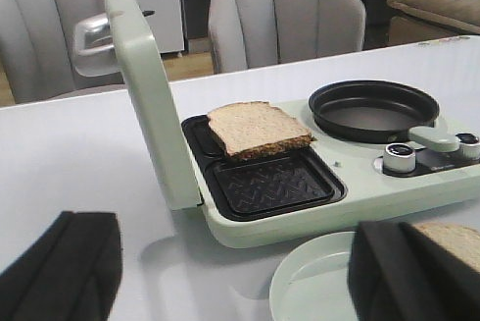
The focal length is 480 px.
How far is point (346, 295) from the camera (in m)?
0.439
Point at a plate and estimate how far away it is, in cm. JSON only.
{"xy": [314, 316], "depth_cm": 42.0}
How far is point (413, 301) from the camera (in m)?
0.082
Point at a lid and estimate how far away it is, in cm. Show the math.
Pixel: (138, 55)
Edge pixels: (135, 106), (171, 94)
Apparent span = sqrt((171 - 135)^2 + (106 - 94)^2) = 38 px
Real span ≈ 2.9 cm
Distance from the camera = focal length * real span / apparent span = 480 * 2.9 / 38 = 36.6 cm
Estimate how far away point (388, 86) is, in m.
0.696
